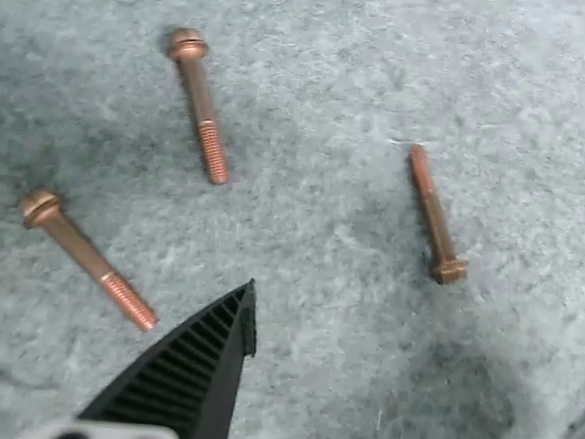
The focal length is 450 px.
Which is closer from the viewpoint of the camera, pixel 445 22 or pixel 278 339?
pixel 278 339

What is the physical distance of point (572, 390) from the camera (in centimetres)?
24.9

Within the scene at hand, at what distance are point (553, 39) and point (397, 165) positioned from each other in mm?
148

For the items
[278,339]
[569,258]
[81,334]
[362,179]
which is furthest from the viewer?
[569,258]

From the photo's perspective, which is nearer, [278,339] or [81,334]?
[81,334]

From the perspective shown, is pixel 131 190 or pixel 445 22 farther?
pixel 445 22

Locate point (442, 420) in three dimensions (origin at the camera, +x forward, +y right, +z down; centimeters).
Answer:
(22.6, 7.4, 10.0)

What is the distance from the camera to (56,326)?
19.0 cm

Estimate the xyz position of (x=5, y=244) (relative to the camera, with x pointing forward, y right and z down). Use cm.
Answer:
(19.1, -12.2, 1.0)

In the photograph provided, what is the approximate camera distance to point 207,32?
9.18 inches

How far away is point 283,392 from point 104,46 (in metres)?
0.185

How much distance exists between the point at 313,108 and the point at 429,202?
0.079m

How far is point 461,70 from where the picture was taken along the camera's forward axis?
27.0 cm

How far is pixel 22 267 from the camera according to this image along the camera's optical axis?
7.51 inches

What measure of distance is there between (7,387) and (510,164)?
27.5 cm

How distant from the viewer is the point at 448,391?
0.755 ft

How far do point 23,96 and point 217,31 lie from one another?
0.321 feet

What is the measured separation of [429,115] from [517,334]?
0.129m

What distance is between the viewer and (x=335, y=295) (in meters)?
0.225

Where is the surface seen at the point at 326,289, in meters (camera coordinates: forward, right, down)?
(0.224, 0.017, 0.034)

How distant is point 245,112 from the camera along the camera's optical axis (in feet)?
0.755

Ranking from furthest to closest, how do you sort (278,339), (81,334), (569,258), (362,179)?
(569,258), (362,179), (278,339), (81,334)

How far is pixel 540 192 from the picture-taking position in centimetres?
26.8
